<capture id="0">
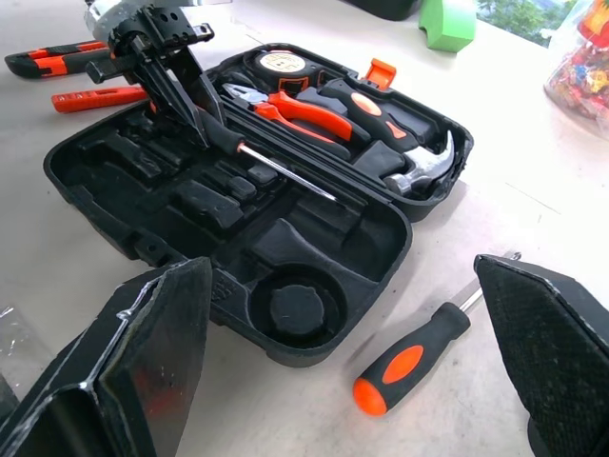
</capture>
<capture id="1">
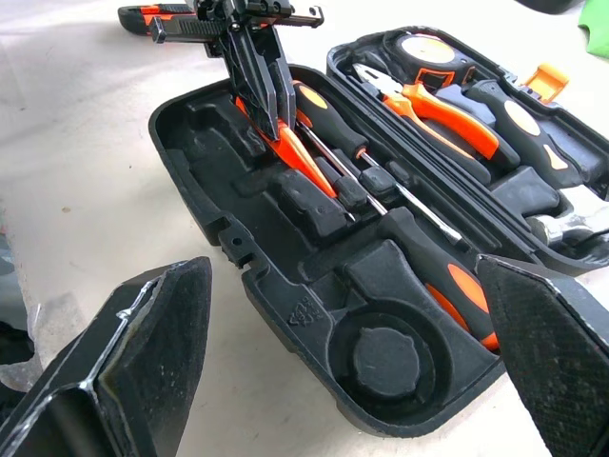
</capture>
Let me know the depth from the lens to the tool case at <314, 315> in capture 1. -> Around 18.1 cm.
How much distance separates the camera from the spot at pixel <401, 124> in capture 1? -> That's 25.6 cm.
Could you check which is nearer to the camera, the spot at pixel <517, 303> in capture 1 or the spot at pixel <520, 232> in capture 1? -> Closer: the spot at pixel <517, 303> in capture 1
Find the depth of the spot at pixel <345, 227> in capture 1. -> It's 21.8 cm away.
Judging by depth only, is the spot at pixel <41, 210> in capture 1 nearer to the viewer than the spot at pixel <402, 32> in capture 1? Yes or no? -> Yes.
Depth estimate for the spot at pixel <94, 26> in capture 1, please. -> 32.9 cm, roughly.
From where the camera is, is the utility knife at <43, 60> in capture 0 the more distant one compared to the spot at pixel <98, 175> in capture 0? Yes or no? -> Yes.
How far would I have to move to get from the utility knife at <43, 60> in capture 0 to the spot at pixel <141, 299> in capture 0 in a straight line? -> About 37.2 cm.
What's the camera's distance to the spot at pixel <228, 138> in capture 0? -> That's 28.2 cm.
